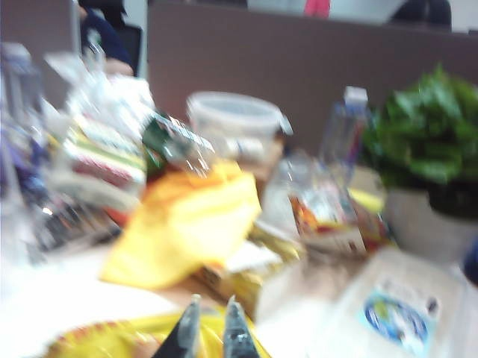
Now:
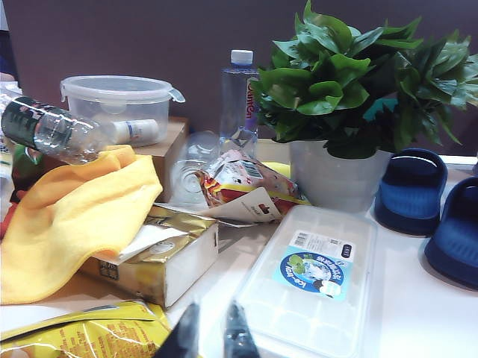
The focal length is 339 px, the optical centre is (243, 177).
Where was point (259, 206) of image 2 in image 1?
[349, 243]
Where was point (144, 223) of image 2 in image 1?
[243, 239]
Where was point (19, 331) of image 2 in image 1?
[152, 320]
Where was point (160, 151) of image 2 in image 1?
[260, 169]
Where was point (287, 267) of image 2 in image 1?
[371, 310]
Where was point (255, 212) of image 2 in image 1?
[343, 247]
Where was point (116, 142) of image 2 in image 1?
[225, 156]
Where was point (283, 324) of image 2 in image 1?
out of view
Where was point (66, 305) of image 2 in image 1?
[173, 297]
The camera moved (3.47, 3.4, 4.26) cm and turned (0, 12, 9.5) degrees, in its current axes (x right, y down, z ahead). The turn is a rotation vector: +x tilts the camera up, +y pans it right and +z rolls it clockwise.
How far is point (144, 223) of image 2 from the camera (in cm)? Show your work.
In image 1: (243, 239)
Lens distortion: small
With the camera's turn undone = (243, 239) rotated by (0, -12, -9.5) degrees = (182, 245)
Parallax in x = 182 - 144 = 38 px
Pixels from centre = 182 - 243 = -61 px
Depth = (focal length * move right - pixels from centre * move ahead) / parallax = (339 * 3.47 - (-61) * 4.26) / 38 = (1176.33 - (-259.86)) / 38 = 1436.19 / 38 = 37.8 cm
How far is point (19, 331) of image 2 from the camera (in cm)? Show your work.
In image 1: (152, 320)
Lens distortion: small
With the camera's turn undone = (152, 320) rotated by (0, -12, -9.5) degrees = (98, 351)
Parallax in x = 98 - 19 = 79 px
Pixels from centre = 98 - 243 = -145 px
Depth = (focal length * move right - pixels from centre * move ahead) / parallax = (339 * 3.47 - (-145) * 4.26) / 79 = (1176.33 - (-617.7)) / 79 = 1794.03 / 79 = 22.7 cm
